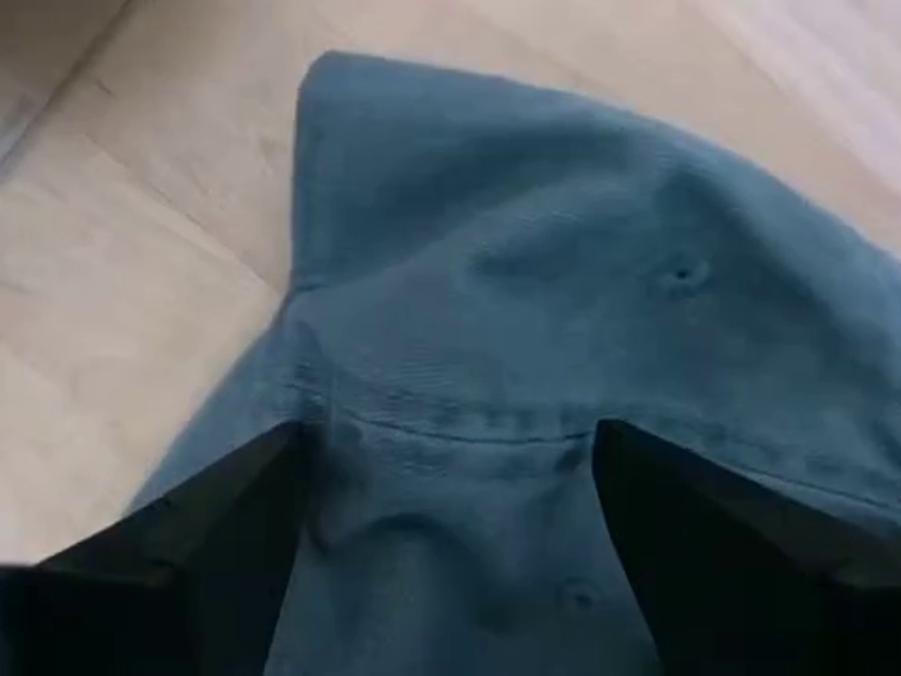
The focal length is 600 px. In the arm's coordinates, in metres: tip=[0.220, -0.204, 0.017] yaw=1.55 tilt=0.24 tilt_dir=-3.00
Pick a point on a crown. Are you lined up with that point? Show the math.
Crown: pixel (440, 430)
Spot straight below the gripper: (443, 433)
Error right in the image ~ -0.001 m
Error up in the image ~ 0.001 m
Image right, in the arm's axes = (cos(yaw), sin(yaw)) = (cos(1.55), sin(1.55)) = (0.021, 1.000)
Image up, in the arm's axes = (-sin(yaw), cos(yaw)) = (-1.000, 0.021)
Move = error right * image right + error up * image up = -0.001 * (0.021, 1.000) + 0.001 * (-1.000, 0.021) = (-0.001, -0.001) m
Target = tip + move = (0.220, -0.204) + (-0.001, -0.001) = (0.219, -0.205) m
Length of the move = sqrt((-0.001)**2 + (-0.001)**2) = 0.001 m
Lined up (within 0.02 m)? 0.001 < 0.02, so yes
